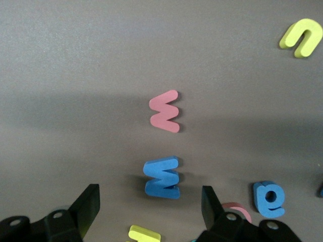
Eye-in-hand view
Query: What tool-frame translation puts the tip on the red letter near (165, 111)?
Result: Right 1.2 cm; up 7.2 cm; forward 0.4 cm.
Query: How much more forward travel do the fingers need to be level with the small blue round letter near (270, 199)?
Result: Roughly 1.1 cm.
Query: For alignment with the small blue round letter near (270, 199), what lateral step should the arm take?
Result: Right 10.7 cm.
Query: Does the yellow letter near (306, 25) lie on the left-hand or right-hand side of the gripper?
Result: Right.
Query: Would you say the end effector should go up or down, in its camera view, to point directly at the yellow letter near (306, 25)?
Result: Up.
